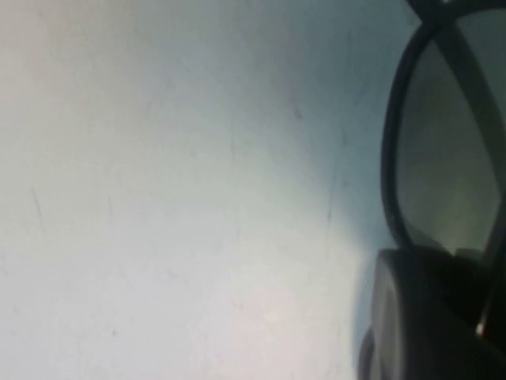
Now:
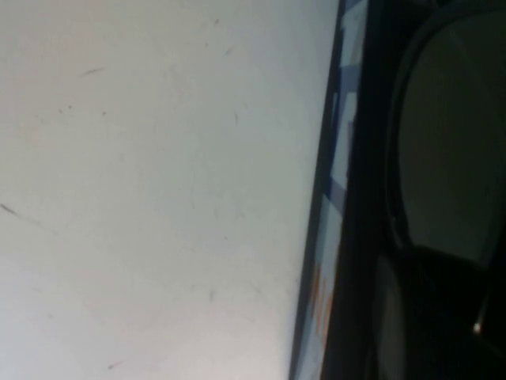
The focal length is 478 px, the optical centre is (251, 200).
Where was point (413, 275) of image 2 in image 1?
on the gripper
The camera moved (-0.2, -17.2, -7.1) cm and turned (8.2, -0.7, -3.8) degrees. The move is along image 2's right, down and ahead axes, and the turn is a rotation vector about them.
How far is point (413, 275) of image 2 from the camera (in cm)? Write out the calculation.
Match in image 1: it moves with the camera, so can't triangulate
Depth: about 10.0 cm
